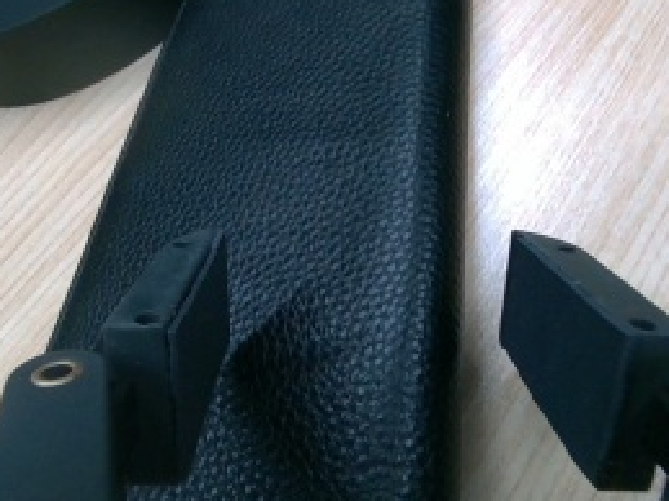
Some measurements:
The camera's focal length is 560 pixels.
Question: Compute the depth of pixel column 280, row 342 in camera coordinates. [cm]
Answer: 9.7 centimetres

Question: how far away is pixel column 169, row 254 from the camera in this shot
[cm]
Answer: 8.7 centimetres

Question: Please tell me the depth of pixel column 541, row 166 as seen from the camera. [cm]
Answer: 13.5 centimetres

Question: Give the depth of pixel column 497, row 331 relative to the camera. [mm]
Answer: 117 millimetres

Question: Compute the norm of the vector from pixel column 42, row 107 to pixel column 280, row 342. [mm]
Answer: 166 millimetres

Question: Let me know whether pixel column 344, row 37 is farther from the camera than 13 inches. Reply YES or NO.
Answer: NO

